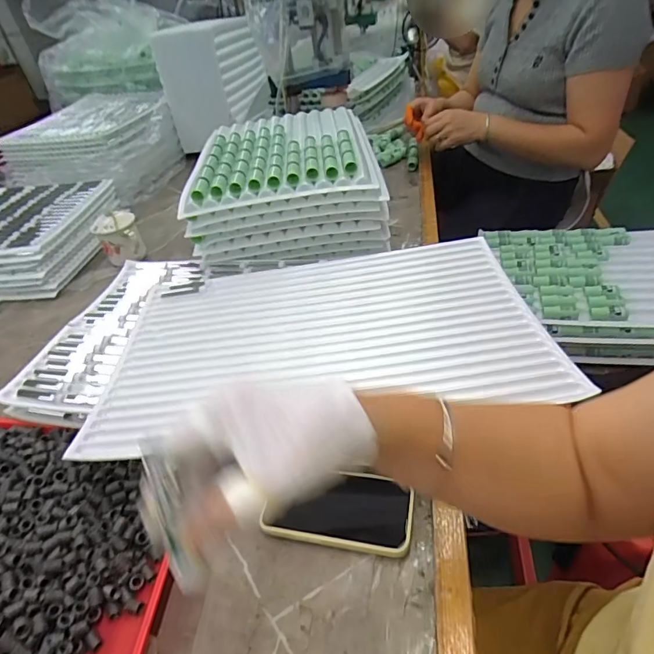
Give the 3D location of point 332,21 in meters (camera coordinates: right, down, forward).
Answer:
(0.012, -0.669, 0.968)

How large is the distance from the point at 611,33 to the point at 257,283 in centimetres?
82.8

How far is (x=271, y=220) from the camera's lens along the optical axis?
67.7 centimetres

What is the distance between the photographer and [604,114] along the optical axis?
90.0 centimetres

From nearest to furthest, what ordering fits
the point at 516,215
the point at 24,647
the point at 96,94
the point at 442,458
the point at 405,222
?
the point at 442,458, the point at 24,647, the point at 405,222, the point at 516,215, the point at 96,94

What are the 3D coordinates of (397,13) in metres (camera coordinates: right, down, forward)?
(0.271, -1.205, 1.696)

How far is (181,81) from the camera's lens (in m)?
1.19

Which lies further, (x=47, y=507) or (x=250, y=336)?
(x=250, y=336)

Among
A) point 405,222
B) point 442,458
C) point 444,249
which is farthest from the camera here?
point 405,222

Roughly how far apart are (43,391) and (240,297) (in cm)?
26.5

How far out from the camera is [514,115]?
999 mm

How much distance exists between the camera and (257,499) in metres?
0.20

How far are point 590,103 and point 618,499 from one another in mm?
902

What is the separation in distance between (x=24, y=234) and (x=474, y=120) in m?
0.96

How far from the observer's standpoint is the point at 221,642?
0.38 metres

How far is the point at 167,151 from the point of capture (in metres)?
1.29

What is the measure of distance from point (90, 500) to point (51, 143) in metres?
1.00

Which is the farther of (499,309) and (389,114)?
(389,114)

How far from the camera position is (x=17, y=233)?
877mm

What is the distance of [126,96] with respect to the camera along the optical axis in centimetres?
137.5

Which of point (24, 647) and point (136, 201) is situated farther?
point (136, 201)

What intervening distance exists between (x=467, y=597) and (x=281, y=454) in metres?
0.26

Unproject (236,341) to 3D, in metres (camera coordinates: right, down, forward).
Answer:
(-0.112, 0.018, 0.547)
